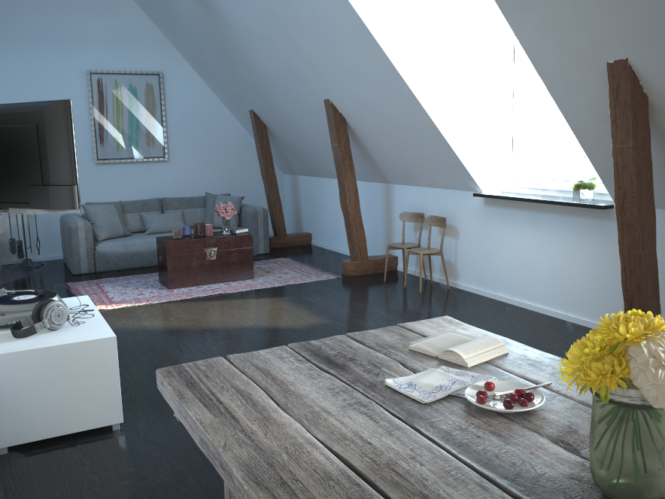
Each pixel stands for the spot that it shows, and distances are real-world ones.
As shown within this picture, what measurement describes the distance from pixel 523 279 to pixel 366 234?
105 inches

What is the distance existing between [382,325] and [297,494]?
3981 mm

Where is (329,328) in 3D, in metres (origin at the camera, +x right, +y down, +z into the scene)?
(-0.02, 0.62, 5.24)

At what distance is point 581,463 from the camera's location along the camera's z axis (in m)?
1.42

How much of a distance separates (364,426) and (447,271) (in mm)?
5106

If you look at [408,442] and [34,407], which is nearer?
[408,442]

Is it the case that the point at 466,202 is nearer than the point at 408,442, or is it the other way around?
the point at 408,442

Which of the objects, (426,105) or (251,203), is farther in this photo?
(251,203)

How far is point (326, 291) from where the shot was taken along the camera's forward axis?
649 cm

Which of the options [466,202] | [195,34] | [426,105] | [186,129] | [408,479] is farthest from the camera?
[186,129]

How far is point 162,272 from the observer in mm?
6928

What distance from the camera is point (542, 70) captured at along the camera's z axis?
4203 millimetres

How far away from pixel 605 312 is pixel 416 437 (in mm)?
3832

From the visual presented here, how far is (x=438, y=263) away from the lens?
6.75 metres

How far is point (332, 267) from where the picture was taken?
302 inches

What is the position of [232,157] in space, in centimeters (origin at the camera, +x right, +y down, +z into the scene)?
(-144, -133, 963)

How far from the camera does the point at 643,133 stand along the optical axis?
3775 mm

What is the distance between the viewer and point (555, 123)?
62.3ft

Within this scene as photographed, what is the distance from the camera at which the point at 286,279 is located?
706 centimetres

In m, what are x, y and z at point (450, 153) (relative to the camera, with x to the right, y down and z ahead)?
(1.05, -0.84, 5.89)

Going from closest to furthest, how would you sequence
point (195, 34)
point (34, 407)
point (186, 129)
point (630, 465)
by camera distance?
point (630, 465)
point (34, 407)
point (195, 34)
point (186, 129)

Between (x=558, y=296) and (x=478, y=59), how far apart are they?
215 centimetres

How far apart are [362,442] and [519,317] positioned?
4.13 metres
